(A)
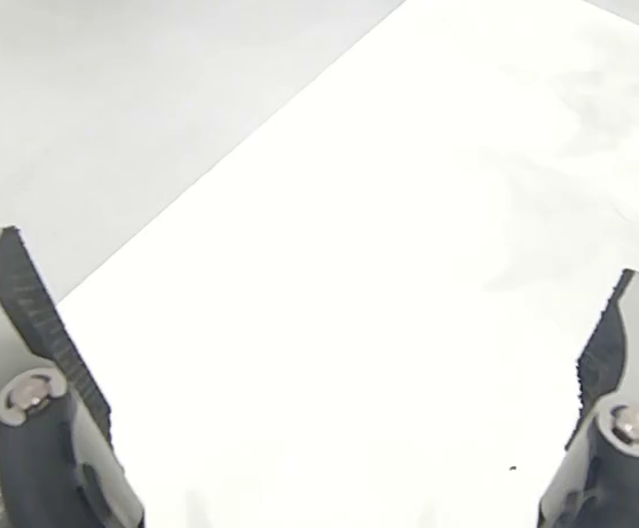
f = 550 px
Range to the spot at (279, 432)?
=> 31cm
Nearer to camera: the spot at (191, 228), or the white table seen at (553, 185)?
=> the spot at (191, 228)
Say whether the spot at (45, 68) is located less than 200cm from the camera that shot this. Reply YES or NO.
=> YES
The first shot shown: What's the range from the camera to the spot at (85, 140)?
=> 130cm
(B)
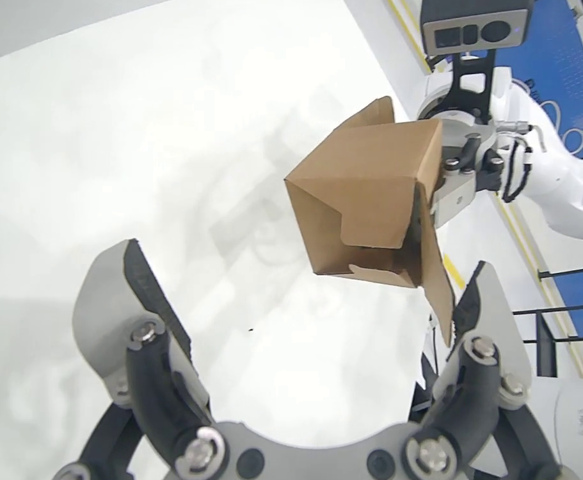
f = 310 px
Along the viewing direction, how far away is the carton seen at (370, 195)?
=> 16cm
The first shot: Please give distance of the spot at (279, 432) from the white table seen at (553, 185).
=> 32cm
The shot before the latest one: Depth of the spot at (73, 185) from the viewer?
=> 121cm
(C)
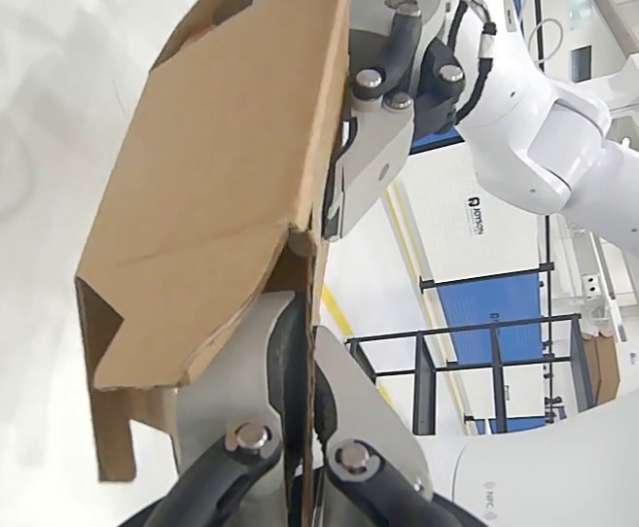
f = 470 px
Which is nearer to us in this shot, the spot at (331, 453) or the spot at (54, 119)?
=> the spot at (331, 453)
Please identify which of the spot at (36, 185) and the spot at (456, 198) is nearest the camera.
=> the spot at (36, 185)
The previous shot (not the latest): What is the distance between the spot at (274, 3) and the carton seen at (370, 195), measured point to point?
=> 42cm
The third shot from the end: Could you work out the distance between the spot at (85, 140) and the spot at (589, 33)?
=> 110cm
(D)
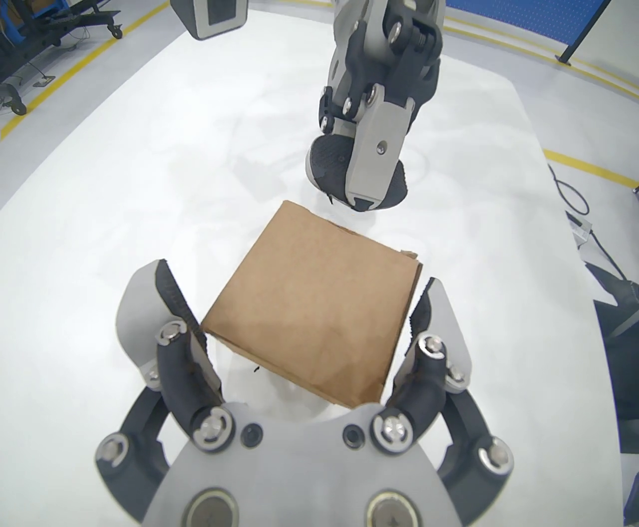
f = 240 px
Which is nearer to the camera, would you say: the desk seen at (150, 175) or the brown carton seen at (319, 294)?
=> the brown carton
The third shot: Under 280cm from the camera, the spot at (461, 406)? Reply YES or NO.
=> NO
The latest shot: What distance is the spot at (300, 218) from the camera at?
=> 12cm
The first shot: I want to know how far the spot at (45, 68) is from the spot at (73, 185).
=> 45cm
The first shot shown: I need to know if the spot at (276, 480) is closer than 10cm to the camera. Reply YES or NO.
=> NO
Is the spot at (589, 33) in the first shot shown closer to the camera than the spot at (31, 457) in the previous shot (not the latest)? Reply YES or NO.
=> NO
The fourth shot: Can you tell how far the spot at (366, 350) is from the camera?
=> 10cm
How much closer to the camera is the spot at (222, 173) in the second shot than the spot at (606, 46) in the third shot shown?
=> 509cm
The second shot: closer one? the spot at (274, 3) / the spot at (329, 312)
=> the spot at (329, 312)
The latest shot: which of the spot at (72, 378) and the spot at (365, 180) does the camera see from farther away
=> the spot at (72, 378)
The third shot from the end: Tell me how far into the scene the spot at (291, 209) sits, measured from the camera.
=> 37cm
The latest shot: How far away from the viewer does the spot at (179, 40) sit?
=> 36cm
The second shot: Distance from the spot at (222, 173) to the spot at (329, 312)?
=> 20cm
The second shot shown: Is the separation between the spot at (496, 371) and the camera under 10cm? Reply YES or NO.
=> YES
